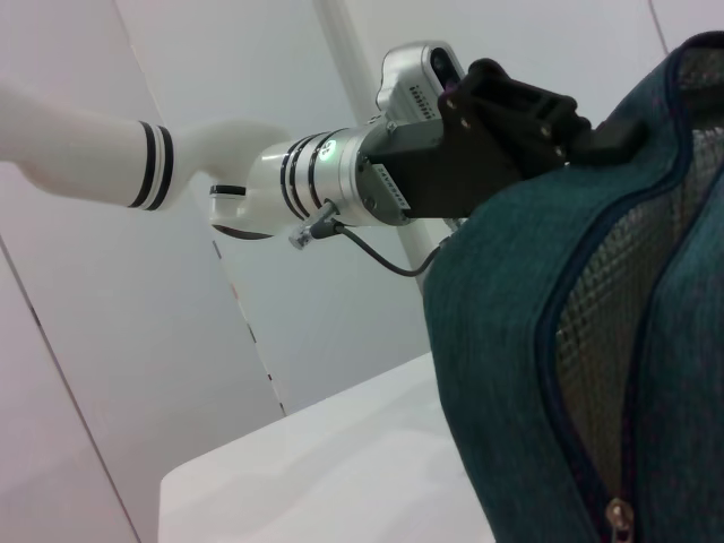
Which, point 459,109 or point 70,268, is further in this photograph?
point 70,268

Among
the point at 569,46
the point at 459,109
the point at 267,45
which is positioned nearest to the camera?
the point at 459,109

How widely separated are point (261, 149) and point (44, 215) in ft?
3.433

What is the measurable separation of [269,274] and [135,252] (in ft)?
0.899

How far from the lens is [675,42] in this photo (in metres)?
0.604

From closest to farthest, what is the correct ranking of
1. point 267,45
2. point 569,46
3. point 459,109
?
point 459,109 < point 569,46 < point 267,45

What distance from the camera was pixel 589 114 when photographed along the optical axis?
29.10 inches

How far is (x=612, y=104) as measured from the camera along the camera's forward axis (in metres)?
0.702

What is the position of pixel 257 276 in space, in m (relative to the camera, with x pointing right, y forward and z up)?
(-0.229, 1.394, -0.007)

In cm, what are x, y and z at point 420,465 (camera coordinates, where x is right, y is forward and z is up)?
(3.7, 50.8, -14.2)

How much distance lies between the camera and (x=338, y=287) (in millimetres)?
1386

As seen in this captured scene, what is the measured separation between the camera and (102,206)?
4.504 feet

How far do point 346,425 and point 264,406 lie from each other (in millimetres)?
824

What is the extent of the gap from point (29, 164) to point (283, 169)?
154 mm

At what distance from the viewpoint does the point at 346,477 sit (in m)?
0.533

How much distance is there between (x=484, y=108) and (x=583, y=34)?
46.4 centimetres

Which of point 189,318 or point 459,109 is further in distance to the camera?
point 189,318

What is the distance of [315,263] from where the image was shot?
4.527 ft

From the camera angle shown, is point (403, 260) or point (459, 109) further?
point (403, 260)

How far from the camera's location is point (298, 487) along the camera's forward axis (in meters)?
0.548

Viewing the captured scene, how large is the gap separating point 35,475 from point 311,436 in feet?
3.246

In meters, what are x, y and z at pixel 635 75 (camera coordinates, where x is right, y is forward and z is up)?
(0.253, 0.661, 0.189)

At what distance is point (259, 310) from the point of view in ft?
4.614
